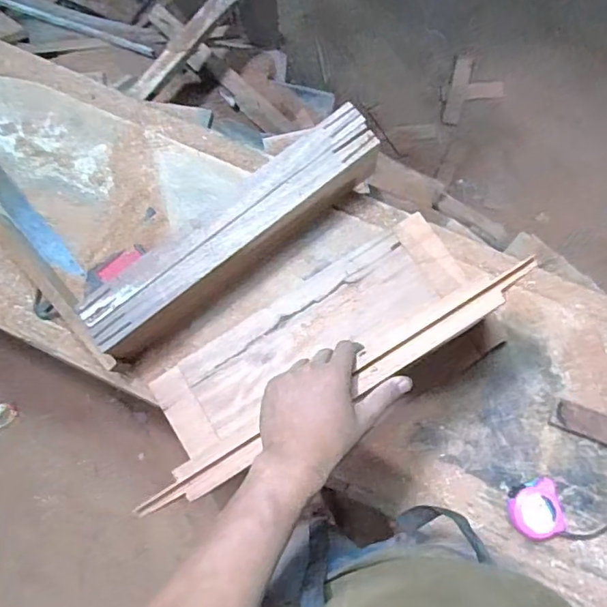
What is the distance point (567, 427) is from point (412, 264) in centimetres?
30.2

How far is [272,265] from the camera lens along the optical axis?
81.3cm

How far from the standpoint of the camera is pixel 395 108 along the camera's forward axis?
6.144ft

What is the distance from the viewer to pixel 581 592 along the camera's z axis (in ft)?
2.281

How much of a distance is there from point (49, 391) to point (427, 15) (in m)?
1.642

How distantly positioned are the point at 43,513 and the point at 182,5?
5.705ft

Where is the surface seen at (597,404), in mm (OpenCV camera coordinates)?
(401, 138, 731)

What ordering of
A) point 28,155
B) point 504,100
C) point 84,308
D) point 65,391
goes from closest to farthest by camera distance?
point 84,308
point 28,155
point 65,391
point 504,100

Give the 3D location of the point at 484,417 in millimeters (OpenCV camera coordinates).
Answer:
(251, 158, 744)

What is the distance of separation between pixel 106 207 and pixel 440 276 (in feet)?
1.706

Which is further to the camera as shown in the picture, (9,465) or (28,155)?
(9,465)

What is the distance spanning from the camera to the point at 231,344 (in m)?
0.756

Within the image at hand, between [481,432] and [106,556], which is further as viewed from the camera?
[106,556]

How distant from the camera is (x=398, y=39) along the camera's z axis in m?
1.814

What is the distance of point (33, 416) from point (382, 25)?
1.625 meters

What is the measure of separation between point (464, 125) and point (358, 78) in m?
0.402

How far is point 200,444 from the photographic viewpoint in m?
0.738

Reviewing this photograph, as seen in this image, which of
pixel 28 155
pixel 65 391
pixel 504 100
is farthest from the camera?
pixel 504 100

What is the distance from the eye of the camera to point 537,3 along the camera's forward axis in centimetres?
171.3

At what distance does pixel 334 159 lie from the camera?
0.725 meters

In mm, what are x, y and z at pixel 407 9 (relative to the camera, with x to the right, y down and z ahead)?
(348, -982, 1793)

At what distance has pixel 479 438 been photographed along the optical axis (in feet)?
2.415

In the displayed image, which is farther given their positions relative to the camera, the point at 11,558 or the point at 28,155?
the point at 11,558
